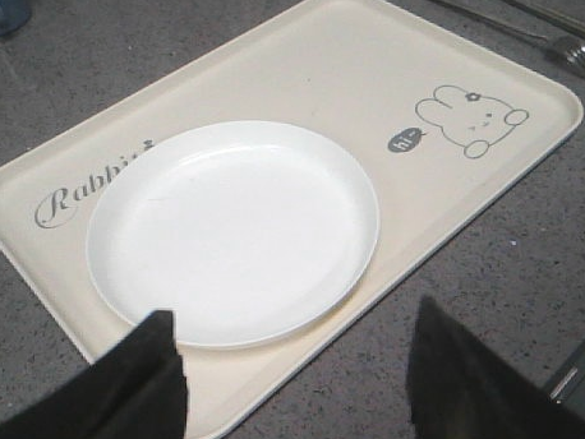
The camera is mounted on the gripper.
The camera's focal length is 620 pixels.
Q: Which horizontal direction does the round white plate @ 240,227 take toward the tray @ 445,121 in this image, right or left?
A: right
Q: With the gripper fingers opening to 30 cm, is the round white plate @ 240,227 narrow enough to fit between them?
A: yes
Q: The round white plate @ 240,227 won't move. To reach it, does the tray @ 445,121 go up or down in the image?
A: down
